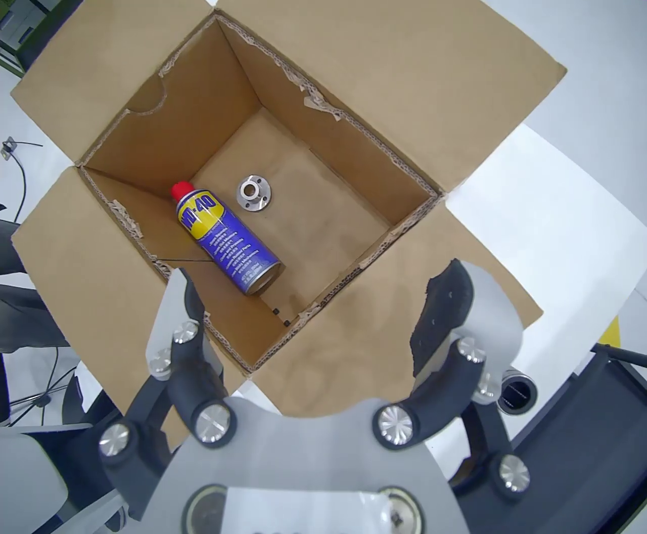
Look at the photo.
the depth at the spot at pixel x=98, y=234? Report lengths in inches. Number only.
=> 9.4
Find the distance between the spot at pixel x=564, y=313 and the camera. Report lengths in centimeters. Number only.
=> 32.3
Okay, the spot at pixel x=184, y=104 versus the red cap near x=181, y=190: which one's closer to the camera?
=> spot at pixel x=184, y=104
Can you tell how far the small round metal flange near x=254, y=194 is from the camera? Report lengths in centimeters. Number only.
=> 38.1
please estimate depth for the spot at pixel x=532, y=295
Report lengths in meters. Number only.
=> 0.330
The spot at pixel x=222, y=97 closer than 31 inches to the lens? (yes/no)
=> Yes.
